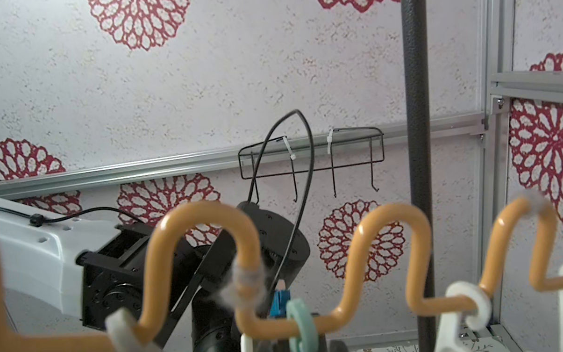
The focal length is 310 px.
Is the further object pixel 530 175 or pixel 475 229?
pixel 475 229

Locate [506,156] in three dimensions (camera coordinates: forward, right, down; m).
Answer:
(0.507, 0.384, -0.030)

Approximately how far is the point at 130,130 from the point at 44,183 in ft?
0.637

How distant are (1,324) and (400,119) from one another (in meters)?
0.550

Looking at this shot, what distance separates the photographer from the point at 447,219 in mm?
583

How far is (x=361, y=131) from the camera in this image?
1.750ft

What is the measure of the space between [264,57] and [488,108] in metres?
0.382

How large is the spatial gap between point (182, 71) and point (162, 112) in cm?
7.8

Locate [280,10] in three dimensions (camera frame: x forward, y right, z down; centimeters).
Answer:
(51.4, 0.0, -24.9)

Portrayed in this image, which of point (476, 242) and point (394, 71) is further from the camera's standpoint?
point (476, 242)

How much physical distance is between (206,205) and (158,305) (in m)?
0.028

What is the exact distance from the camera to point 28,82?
0.583 m

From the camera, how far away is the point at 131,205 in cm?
63.1

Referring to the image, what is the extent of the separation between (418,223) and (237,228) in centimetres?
6.2

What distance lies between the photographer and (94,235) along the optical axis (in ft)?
0.922

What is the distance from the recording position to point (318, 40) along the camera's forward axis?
52.0 centimetres

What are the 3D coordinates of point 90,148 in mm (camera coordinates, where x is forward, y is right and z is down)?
(607, -352, -46)

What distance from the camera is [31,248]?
0.259m

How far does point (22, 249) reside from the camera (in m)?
0.261

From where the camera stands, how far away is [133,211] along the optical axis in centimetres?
63.5

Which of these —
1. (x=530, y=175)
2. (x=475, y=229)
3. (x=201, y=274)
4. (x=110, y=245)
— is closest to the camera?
(x=201, y=274)

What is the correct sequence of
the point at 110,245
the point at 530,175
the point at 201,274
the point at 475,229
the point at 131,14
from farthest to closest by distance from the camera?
the point at 475,229, the point at 131,14, the point at 530,175, the point at 110,245, the point at 201,274

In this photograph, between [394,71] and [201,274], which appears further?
[394,71]
